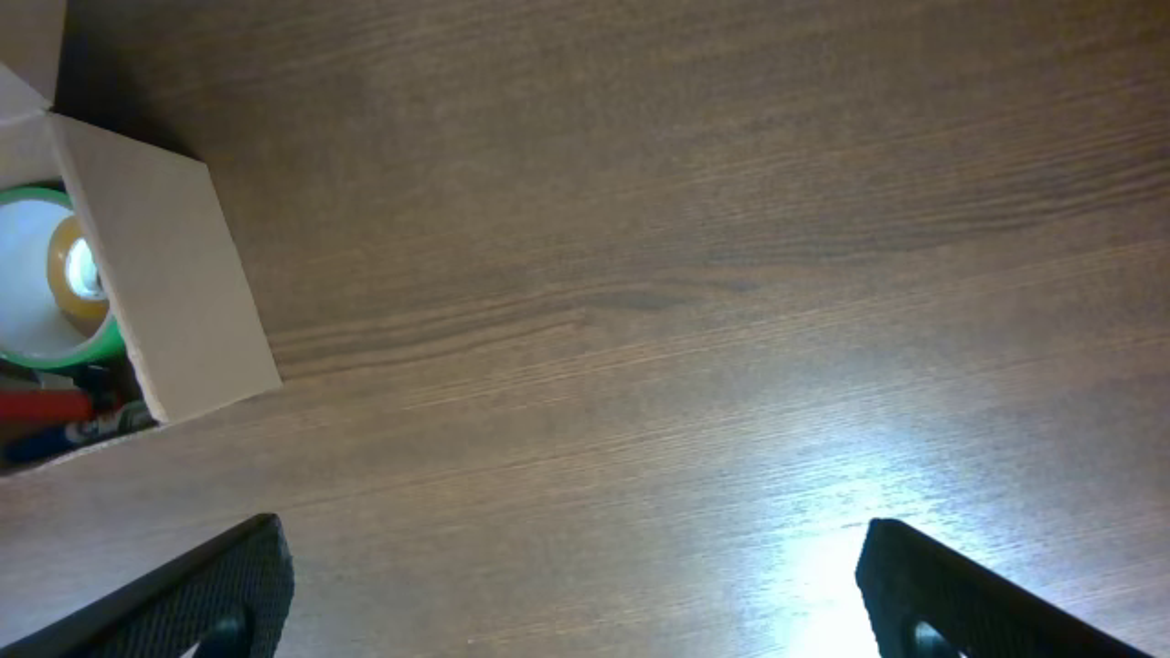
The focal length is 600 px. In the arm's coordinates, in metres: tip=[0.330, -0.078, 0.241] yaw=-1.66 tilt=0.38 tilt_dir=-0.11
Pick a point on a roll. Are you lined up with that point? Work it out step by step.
Roll: pixel (57, 287)
Going straight down, the gripper lands at: (578, 364)
Error right in the image ≈ -0.294 m
Error up in the image ≈ 0.043 m
Image right, in the arm's axes = (cos(yaw), sin(yaw)) = (cos(-1.66), sin(-1.66)) = (-0.089, -0.996)
Image up, in the arm's axes = (-sin(yaw), cos(yaw)) = (0.996, -0.089)
Move = error right · image right + error up · image up = -0.294 · (-0.089, -0.996) + 0.043 · (0.996, -0.089) = (0.069, 0.289) m
Target = tip + move = (0.330, -0.078) + (0.069, 0.289) = (0.399, 0.211) m
Length of the move = √(0.069² + 0.289²) = 0.297 m
Lined up (within 0.02 m)? 0.297 ≥ 0.02, so no
